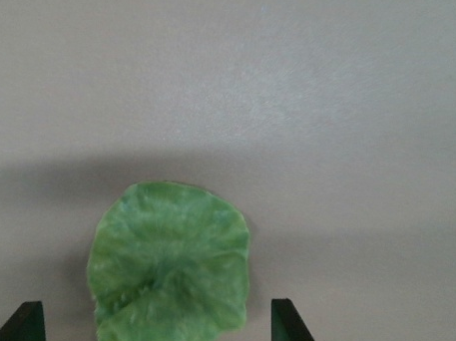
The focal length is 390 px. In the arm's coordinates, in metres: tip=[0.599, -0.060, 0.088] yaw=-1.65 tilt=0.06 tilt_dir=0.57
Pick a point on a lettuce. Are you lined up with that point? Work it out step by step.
Lettuce: pixel (169, 277)
Going straight down, the gripper lands at: (171, 246)
Error right in the image: about -0.002 m
Error up in the image: about -0.021 m
Image right, in the arm's axes = (cos(yaw), sin(yaw)) = (cos(-1.65), sin(-1.65)) = (-0.079, -0.997)
Image up, in the arm's axes = (-sin(yaw), cos(yaw)) = (0.997, -0.079)
Move = error right * image right + error up * image up = -0.002 * (-0.079, -0.997) + (-0.021) * (0.997, -0.079) = (-0.021, 0.004) m
New position = tip + move = (0.599, -0.060) + (-0.021, 0.004) = (0.578, -0.056) m
Length of the move = sqrt((-0.021)^2 + 0.004^2) = 0.021 m
Lined up (within 0.02 m)? 0.021 >= 0.02, so no
